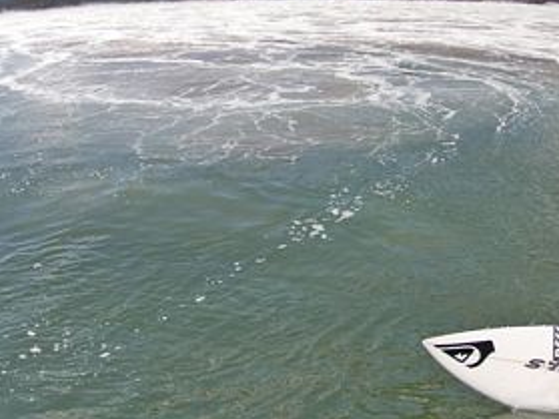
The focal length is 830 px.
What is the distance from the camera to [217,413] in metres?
7.26

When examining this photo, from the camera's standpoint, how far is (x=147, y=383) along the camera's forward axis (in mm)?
7969

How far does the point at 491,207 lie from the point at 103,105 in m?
14.3

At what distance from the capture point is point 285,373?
26.2 feet

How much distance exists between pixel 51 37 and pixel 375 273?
147 feet

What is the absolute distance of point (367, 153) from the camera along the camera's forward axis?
692 inches

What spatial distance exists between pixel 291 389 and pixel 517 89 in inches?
851

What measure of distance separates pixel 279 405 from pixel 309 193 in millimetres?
7547

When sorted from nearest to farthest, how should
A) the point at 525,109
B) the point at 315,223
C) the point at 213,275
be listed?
the point at 213,275 → the point at 315,223 → the point at 525,109

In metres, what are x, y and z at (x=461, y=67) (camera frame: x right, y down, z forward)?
(7.34, -5.70, 32.87)

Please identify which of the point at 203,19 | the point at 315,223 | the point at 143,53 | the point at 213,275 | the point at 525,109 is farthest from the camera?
the point at 203,19

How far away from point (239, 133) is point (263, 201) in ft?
20.1

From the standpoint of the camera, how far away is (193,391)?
7.75 metres

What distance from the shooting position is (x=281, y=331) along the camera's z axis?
357 inches

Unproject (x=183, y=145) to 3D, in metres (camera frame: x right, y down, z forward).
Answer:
(-2.12, -1.43, 18.92)

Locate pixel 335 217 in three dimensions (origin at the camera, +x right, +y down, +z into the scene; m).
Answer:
(0.91, 0.13, 13.18)

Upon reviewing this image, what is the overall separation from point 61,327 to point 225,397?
2742 millimetres

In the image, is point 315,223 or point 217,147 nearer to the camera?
point 315,223

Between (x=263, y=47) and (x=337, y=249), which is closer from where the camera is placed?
(x=337, y=249)

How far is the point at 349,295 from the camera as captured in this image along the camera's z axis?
999 cm

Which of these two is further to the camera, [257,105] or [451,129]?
[257,105]

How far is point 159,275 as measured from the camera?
36.1ft

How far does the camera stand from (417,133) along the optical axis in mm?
19678
